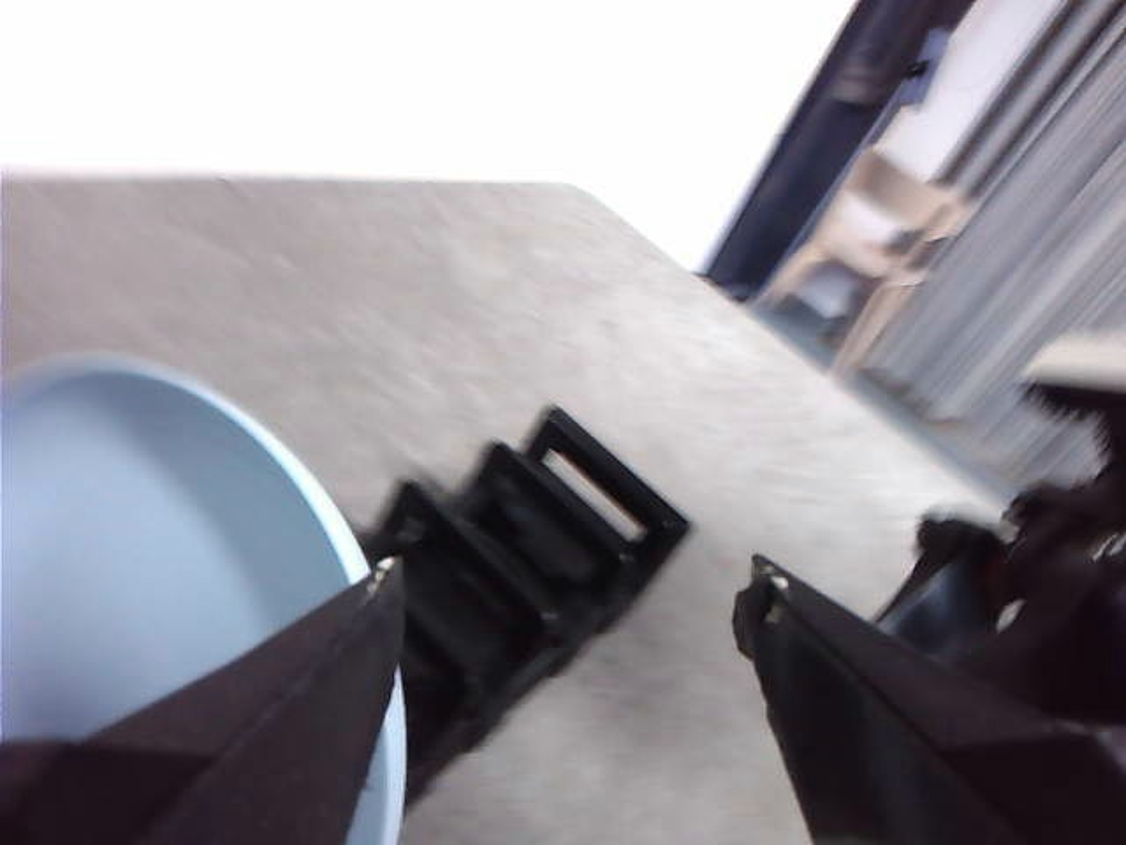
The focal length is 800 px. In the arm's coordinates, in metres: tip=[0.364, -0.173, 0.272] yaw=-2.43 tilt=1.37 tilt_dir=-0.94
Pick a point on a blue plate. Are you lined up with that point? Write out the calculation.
Blue plate: pixel (159, 564)
Going straight down, the gripper lands: below the image
Error right in the image ≈ -0.093 m
Error up in the image ≈ 0.096 m
Image right, in the arm's axes = (cos(yaw), sin(yaw)) = (cos(-2.43), sin(-2.43)) = (-0.757, -0.653)
Image up, in the arm's axes = (-sin(yaw), cos(yaw)) = (0.653, -0.757)
Move = error right × image right + error up × image up = -0.093 × (-0.757, -0.653) + 0.096 × (0.653, -0.757) = (0.133, -0.012) m
Target = tip + move = (0.364, -0.173) + (0.133, -0.012) = (0.497, -0.185) m
Distance to move = √(0.133² + (-0.012)²) = 0.134 m
Lined up (within 0.02 m)? 0.134 ≥ 0.02, so no
